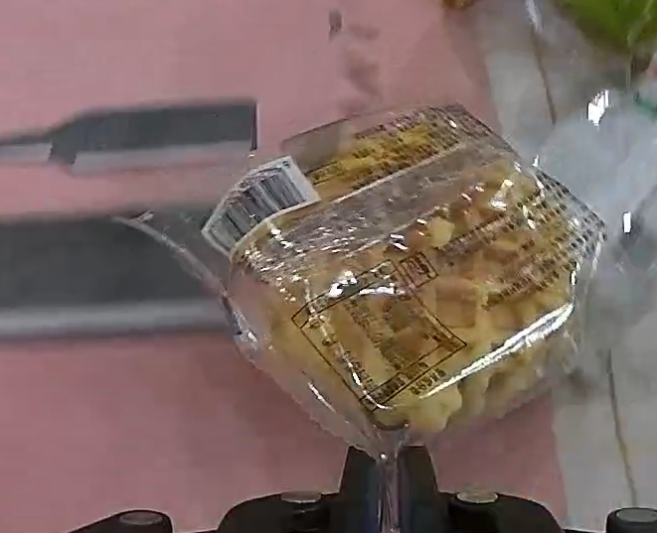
**Question:** depth from camera for pixel [263, 517]
Round it.
**Answer:** Roughly 10 centimeters.

**Question:** how far is pixel [263, 517] from the yellow snack bag at pixel [409, 272] in real life
Round it.
**Answer:** They're about 7 centimeters apart.

**Question:** Estimate the true distance between pixel [558, 487] and pixel [514, 336]. Round it.
**Answer:** Just about 7 centimeters.

**Question:** What's the camera's distance to the yellow snack bag at pixel [409, 272]? Round it.
**Answer:** About 15 centimeters from the camera.

**Question:** pixel [514, 336] further than 30 centimeters from cam
**Answer:** no

**Question:** Find the depth of pixel [355, 225]. Round it.
**Answer:** Its depth is about 16 centimeters.

**Question:** Which of pixel [547, 304] or pixel [558, 487] is the shorter distance from the camera?
**Answer:** Pixel [547, 304] is closer.

**Question:** So how far away from us is pixel [183, 525] in this picture? Round it.
**Answer:** Close to 19 centimeters.

